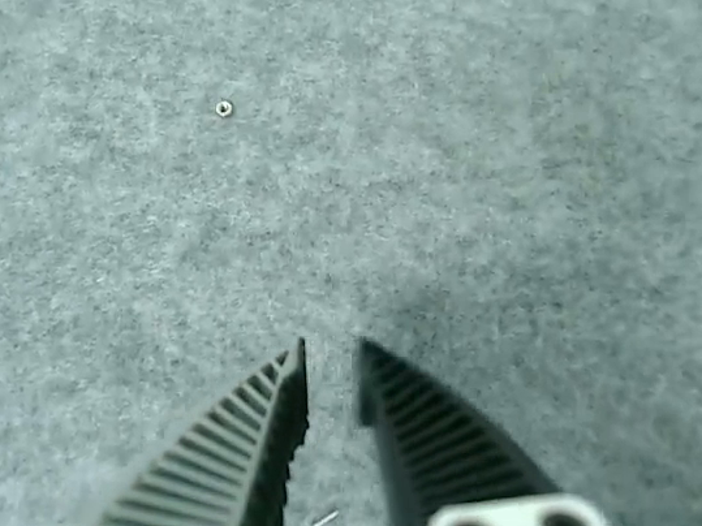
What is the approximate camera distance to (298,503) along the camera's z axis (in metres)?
0.173

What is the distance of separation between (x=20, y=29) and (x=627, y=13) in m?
0.212

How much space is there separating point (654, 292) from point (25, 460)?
19.8 cm

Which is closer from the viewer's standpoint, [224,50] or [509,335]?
[509,335]

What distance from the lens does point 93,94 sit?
0.202 meters

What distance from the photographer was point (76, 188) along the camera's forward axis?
19.5 centimetres

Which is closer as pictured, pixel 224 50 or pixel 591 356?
pixel 591 356

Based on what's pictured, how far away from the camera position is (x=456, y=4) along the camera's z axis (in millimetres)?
205

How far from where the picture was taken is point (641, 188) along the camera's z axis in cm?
19.0

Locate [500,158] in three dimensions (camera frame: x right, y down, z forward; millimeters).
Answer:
(50, -35, 194)

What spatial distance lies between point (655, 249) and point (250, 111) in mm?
140

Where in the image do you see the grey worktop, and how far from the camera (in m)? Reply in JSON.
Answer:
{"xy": [542, 136], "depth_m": 0.195}

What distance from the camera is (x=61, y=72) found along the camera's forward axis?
20.4cm

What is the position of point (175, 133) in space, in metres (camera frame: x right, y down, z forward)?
(-0.059, -0.043, 0.198)

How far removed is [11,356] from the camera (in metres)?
0.184

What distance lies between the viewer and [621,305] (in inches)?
7.18

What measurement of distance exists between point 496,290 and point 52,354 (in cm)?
13.9
